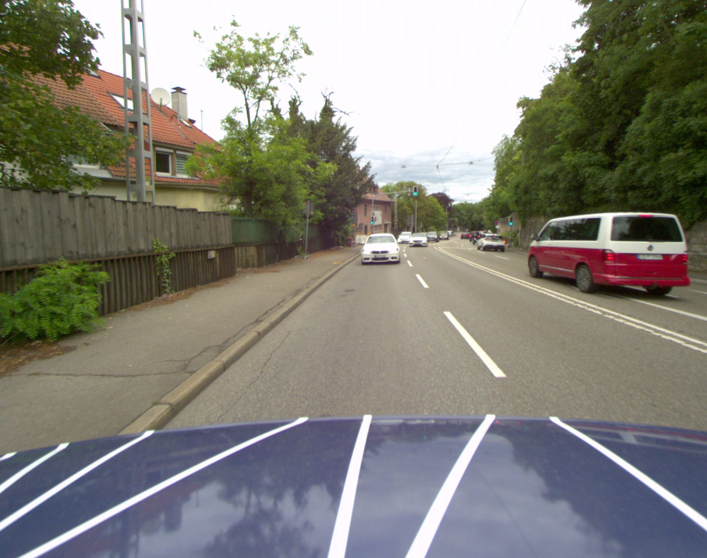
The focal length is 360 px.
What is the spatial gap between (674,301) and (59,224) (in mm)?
10257

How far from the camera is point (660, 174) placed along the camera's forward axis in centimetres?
1195

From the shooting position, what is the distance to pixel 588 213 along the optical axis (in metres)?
19.7

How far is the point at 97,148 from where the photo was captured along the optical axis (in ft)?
22.2

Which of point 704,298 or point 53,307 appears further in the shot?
point 704,298

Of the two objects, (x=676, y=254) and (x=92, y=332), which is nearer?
(x=92, y=332)

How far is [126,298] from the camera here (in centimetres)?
683

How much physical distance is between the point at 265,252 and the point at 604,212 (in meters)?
17.0

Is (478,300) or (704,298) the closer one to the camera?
(704,298)

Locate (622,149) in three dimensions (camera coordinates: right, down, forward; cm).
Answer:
(1299, -621, 1635)

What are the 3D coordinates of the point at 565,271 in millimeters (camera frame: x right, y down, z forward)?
(5561, -203, 9346)

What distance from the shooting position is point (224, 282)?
1078 centimetres

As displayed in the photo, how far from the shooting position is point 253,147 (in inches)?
479

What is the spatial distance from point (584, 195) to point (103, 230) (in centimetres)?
2165

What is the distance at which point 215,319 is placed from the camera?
21.9ft

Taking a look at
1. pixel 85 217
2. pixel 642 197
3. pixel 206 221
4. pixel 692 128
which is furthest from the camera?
pixel 642 197

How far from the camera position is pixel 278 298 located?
8722mm

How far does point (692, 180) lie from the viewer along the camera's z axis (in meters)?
11.0

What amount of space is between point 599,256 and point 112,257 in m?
9.70

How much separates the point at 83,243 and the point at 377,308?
18.5 feet

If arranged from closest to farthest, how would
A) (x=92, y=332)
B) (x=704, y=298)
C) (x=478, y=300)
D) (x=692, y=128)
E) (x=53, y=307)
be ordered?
1. (x=53, y=307)
2. (x=92, y=332)
3. (x=704, y=298)
4. (x=478, y=300)
5. (x=692, y=128)

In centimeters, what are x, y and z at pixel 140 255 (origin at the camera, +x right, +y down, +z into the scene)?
(-407, -48, 715)

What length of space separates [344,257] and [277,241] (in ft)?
18.7
